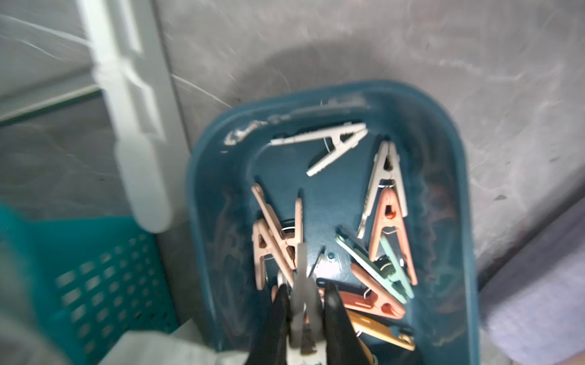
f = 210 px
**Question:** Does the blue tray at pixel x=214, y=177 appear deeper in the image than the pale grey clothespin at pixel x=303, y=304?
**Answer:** yes

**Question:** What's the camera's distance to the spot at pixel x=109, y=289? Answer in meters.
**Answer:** Close to 0.155 meters.

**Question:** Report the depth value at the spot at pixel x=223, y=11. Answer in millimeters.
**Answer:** It's about 181 millimeters away.

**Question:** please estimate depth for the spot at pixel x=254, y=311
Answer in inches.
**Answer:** Its depth is about 7.4 inches.

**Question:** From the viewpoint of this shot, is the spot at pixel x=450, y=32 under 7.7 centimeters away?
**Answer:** no

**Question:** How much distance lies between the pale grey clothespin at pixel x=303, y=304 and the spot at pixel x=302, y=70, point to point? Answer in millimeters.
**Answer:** I get 165 millimeters.

